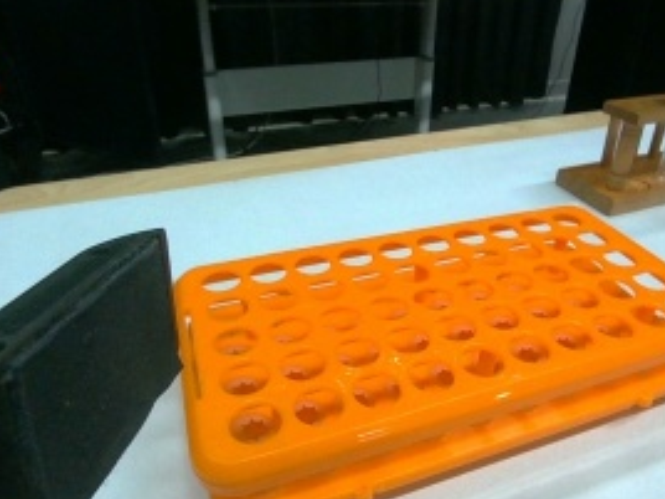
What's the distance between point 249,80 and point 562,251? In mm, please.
distance from point 249,80 to point 562,251 is roughly 1633 millimeters

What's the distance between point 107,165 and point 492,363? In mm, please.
distance from point 107,165 to point 492,363 is roughly 1872 millimeters

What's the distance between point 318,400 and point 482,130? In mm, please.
distance from point 318,400 to point 482,130 is roughly 517 millimeters

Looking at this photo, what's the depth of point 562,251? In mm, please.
The z-distance from the camera to point 562,251 is 283 millimeters.

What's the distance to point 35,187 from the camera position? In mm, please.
By my estimate, point 35,187 is 513 millimeters from the camera.

